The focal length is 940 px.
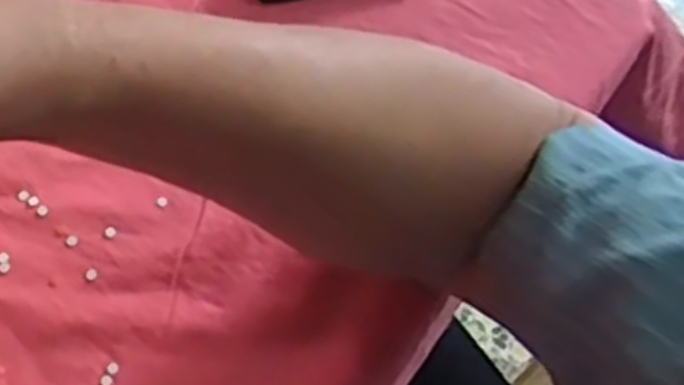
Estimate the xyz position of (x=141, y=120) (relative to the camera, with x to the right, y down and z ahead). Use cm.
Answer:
(-6.2, -2.2, 28.6)

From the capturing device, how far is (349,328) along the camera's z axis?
439 millimetres

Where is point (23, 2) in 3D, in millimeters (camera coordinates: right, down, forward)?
(-89, -53, 250)

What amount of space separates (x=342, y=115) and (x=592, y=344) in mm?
113

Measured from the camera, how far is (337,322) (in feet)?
1.457

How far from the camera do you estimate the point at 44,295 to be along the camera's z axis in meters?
0.446

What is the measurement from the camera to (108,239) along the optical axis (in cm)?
46.3

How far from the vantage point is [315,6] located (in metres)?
0.530

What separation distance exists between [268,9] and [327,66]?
0.648 feet

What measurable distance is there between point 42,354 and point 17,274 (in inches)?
1.71

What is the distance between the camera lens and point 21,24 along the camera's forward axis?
0.801ft

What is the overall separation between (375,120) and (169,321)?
0.531ft

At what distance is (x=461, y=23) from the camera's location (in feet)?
1.798

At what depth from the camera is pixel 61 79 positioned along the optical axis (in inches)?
9.73

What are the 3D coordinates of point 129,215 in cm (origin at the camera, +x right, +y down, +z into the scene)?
(-10.7, 1.2, 46.7)

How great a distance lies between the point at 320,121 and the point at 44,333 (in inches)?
7.68

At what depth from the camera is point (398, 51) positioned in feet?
1.223
